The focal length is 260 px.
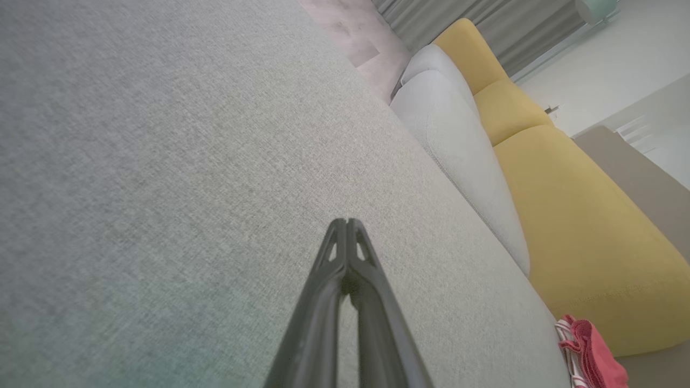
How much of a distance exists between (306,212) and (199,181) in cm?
6.4

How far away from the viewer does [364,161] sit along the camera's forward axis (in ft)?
0.799

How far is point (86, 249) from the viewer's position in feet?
0.319

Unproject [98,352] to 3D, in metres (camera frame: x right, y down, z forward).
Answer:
(-0.089, 0.053, 0.089)

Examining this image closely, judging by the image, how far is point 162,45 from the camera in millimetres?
153

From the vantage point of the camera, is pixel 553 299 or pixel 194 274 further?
pixel 553 299

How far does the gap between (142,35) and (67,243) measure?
0.125 m

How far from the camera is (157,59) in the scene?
146 millimetres

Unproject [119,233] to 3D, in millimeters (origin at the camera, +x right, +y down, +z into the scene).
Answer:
(-93, 11, 105)

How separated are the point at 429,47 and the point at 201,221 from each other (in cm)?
255.2

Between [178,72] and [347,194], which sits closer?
[178,72]

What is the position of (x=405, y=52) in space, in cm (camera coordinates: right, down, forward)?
(68.1, -171.6, 291.4)

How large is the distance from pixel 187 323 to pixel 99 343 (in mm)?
29

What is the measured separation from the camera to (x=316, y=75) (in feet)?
0.860

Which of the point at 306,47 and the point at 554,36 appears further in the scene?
the point at 554,36

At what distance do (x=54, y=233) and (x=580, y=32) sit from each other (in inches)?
156.28

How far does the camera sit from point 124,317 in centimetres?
9.7

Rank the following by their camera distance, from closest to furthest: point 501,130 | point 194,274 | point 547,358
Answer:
point 194,274, point 547,358, point 501,130

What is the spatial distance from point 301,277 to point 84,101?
0.438ft

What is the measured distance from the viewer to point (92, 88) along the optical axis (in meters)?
0.118

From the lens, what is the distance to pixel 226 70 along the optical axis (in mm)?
178

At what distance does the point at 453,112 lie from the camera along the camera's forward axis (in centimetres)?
91.0

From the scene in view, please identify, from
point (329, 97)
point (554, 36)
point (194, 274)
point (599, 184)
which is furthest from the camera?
point (554, 36)
